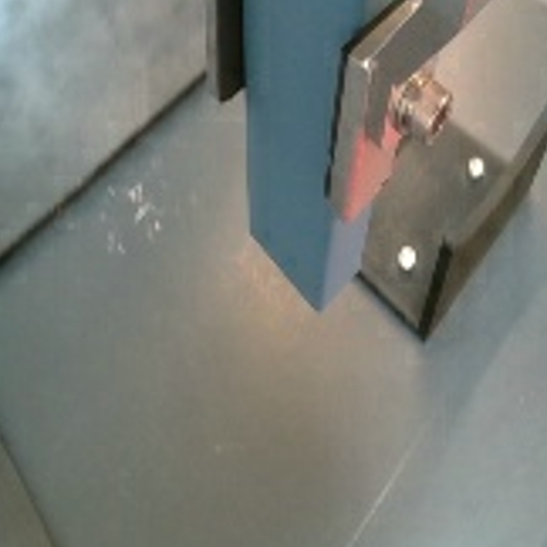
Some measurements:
Which one's further back, pixel [99, 410] or pixel [376, 18]? Answer in a sentence.
Pixel [99, 410] is the more distant one.
Is pixel [413, 42] at less than 250mm from the camera?
yes
Tell me the distance between pixel [62, 35] and pixel [413, 42]. Answer in a sentence.
They're about 320mm apart.
Distance of pixel [325, 464] from the lens? Answer in a sentence.
That's 292mm.
How far are pixel [99, 410] and pixel [325, 464] from each other? Answer in a sentence.
I get 132mm.
Which sits further from the lens, pixel [207, 427] or pixel [62, 35]? Answer in a sentence.
Pixel [62, 35] is further.
What's the distance to pixel [157, 400] from the camera position? Tell me briefly.
Looks like 310mm.
Let me check the distance from pixel [376, 18] to pixel [157, 400]. Tell me briefly.
About 242mm, straight-line.
